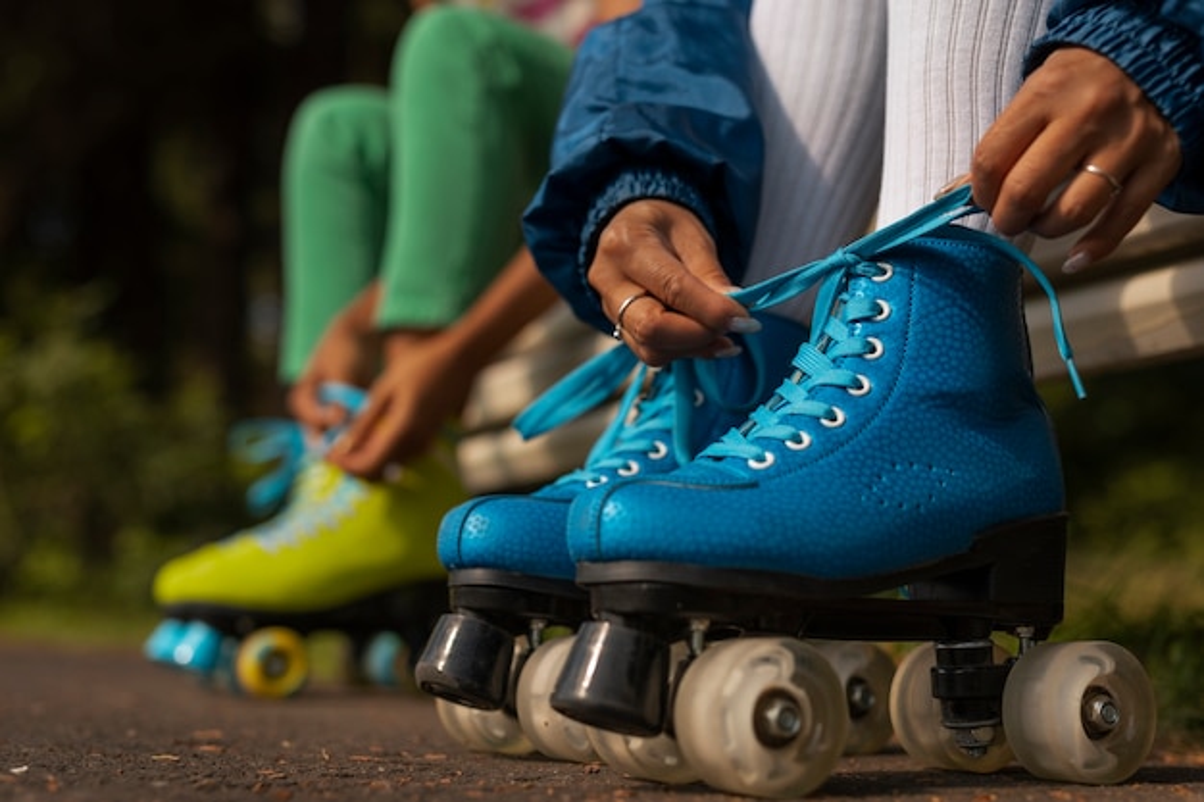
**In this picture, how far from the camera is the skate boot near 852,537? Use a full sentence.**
Relative to the camera, the skate boot near 852,537 sits at a depth of 100.9 centimetres.

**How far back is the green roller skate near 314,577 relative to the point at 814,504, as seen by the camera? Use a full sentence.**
Seen from the camera, the green roller skate near 314,577 lies further off than the point at 814,504 by about 63.1 centimetres.

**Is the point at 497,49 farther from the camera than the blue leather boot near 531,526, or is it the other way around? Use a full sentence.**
Comparing how far the point at 497,49 and the blue leather boot near 531,526 are from the camera, the farther is the point at 497,49.

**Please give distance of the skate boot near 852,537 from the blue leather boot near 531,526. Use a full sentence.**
From the skate boot near 852,537 to the blue leather boot near 531,526 it is 17.5 centimetres.

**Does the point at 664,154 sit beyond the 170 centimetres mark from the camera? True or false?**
false

